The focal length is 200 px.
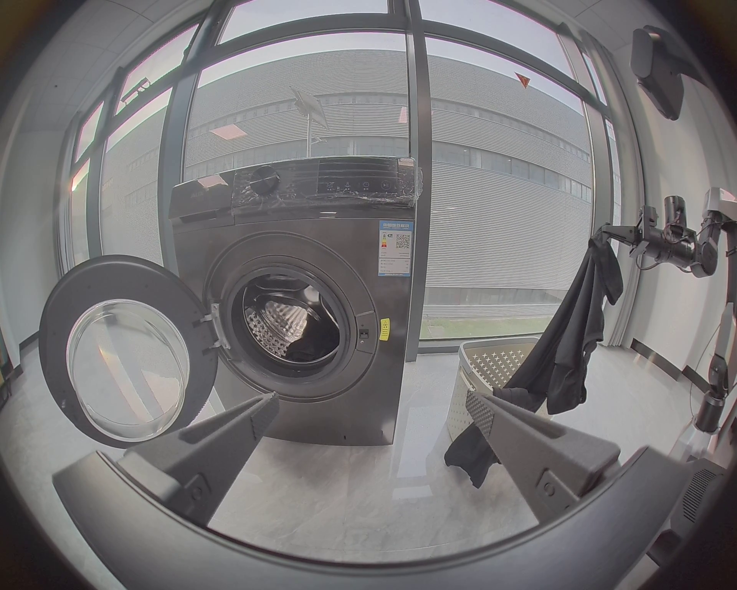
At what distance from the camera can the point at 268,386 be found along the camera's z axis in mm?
508

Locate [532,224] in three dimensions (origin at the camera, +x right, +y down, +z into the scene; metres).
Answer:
(0.996, -0.419, 0.958)

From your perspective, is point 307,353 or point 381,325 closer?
point 381,325

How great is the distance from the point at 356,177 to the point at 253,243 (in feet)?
0.830

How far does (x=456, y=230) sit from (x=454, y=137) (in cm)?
49.2

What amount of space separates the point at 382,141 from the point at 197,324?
1087 mm

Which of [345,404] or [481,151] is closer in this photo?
[345,404]

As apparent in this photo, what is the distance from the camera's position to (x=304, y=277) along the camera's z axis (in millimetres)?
406

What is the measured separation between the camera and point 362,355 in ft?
1.549

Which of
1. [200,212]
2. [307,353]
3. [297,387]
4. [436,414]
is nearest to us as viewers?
[200,212]

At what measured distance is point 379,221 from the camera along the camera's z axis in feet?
1.216

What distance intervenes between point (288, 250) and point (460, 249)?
35.89 inches

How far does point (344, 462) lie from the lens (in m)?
0.537

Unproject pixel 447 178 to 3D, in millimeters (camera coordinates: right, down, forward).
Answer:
(399, -584, 883)

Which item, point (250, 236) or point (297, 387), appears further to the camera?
point (297, 387)

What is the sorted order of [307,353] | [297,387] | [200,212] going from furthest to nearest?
[307,353] > [297,387] > [200,212]

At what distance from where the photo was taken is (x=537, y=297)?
1122 mm

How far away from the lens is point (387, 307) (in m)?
0.429

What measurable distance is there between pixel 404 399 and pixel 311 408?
0.463 meters

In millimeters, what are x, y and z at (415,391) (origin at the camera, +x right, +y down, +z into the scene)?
(218, 455, 861)

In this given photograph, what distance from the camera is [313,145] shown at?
2.829ft

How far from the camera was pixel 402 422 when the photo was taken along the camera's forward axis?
0.699m

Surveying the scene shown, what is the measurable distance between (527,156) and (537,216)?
370mm
